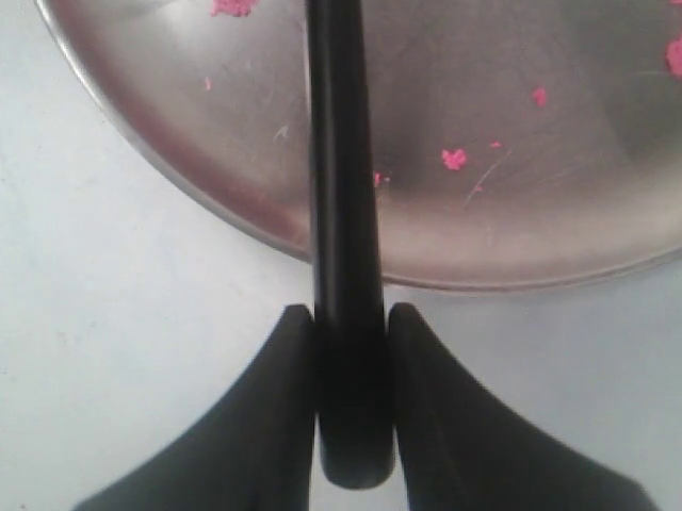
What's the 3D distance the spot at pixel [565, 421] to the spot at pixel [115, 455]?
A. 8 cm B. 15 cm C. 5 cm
B
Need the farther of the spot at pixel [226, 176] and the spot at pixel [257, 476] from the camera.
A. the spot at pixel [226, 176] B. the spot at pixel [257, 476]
A
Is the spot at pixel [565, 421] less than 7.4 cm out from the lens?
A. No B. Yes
A
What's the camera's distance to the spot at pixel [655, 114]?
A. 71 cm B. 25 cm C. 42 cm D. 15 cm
D
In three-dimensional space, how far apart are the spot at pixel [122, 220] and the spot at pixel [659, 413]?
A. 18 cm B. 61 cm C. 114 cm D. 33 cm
A
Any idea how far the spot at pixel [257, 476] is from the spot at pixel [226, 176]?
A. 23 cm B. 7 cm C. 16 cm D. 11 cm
D
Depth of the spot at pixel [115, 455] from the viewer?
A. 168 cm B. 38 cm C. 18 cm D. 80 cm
C
